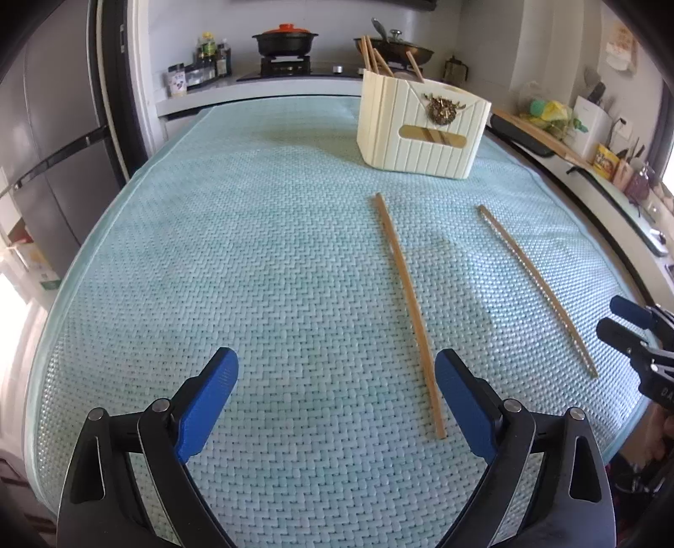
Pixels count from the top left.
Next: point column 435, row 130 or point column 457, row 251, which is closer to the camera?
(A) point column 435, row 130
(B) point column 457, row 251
B
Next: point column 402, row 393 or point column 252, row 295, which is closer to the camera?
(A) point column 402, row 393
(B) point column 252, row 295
A
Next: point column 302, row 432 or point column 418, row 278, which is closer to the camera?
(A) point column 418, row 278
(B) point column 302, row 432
B
